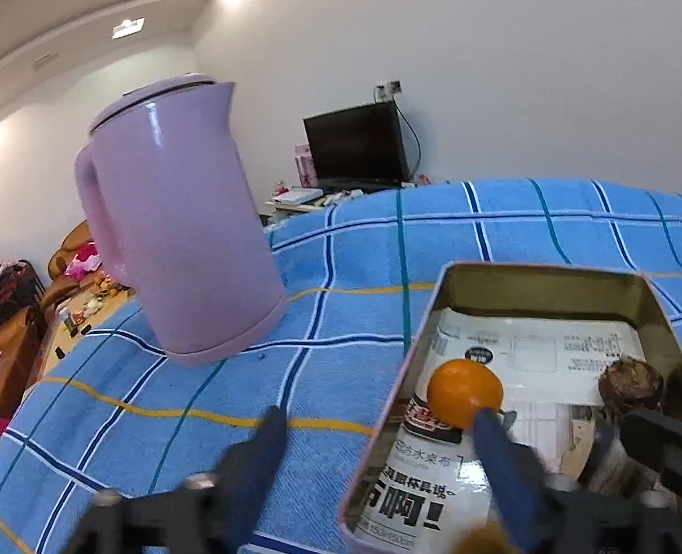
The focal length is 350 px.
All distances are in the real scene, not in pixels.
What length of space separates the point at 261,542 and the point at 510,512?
0.12 metres

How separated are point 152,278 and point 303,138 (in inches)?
97.12

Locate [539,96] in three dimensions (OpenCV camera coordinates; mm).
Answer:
(765, -768, 1100)

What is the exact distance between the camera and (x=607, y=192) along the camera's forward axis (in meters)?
0.30

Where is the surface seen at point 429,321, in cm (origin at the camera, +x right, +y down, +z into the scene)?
(5.0, 2.5, 19.2)

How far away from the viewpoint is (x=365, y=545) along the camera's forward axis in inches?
3.18

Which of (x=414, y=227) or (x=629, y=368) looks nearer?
(x=629, y=368)

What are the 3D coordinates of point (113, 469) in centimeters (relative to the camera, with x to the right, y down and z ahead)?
(-16.5, 12.5, 17.6)

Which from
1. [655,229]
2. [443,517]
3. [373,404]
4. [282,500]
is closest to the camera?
[443,517]

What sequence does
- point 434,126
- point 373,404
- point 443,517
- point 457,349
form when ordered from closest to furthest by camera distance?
point 443,517, point 373,404, point 457,349, point 434,126

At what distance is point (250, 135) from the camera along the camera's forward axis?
3.12 metres

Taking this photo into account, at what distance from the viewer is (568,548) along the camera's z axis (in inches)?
1.55

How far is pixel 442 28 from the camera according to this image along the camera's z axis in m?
1.27

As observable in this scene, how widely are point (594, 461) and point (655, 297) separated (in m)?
0.12

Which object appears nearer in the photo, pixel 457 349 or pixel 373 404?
pixel 373 404

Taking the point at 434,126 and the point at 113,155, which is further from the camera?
the point at 434,126

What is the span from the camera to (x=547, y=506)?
55 millimetres

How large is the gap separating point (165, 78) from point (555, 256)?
4625mm

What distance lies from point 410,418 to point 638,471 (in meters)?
0.12

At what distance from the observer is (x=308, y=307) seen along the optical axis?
1.027 feet

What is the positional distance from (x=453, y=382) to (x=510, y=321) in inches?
4.16

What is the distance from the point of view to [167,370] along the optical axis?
0.28m

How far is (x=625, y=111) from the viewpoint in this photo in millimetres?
840
